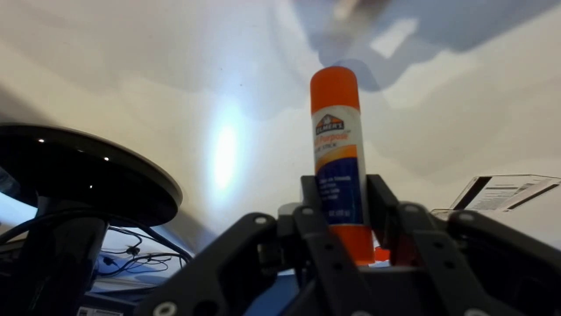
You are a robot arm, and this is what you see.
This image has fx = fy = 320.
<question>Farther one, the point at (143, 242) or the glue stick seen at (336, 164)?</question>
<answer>The point at (143, 242) is deeper.</answer>
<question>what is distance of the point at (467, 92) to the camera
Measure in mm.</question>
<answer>It's about 223 millimeters away.</answer>
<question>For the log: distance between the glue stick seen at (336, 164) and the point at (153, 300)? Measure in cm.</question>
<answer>The distance is about 10.0 centimeters.</answer>
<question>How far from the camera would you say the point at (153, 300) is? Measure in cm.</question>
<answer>It's roughly 8.3 centimeters from the lens.</answer>
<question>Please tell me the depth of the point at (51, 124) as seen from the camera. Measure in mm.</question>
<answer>Depth: 261 millimeters.</answer>
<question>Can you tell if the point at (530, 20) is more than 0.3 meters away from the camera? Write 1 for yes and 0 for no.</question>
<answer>0</answer>
